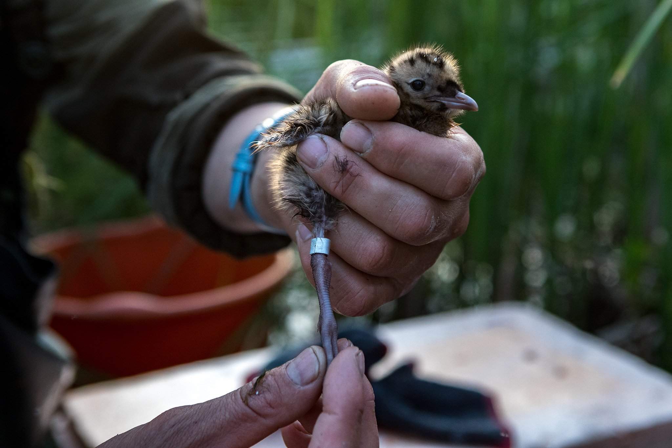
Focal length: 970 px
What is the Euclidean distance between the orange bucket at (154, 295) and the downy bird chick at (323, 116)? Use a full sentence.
Measured in 3D, the distance from the orange bucket at (154, 295) to the downy bird chick at (323, 116) is 712 mm.
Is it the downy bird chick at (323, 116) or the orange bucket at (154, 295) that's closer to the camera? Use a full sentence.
Of the two, the downy bird chick at (323, 116) and the orange bucket at (154, 295), the one nearest the camera is the downy bird chick.
